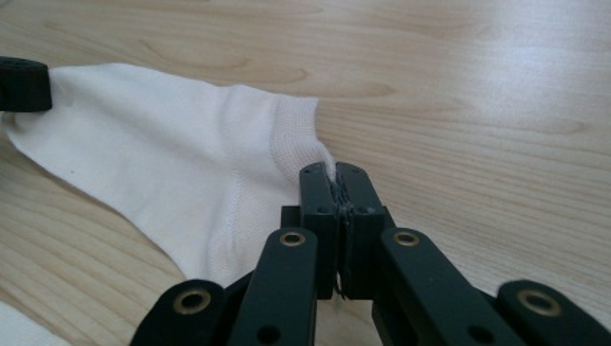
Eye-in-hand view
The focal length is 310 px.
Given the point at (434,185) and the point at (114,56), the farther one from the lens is the point at (114,56).
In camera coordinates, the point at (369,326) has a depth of 0.11 meters.
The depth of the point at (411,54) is 0.18 meters.
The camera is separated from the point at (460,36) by 0.18 meters.
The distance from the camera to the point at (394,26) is 0.19 meters.
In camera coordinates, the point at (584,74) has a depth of 0.15 meters.
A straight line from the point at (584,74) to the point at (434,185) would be 0.10 meters long.
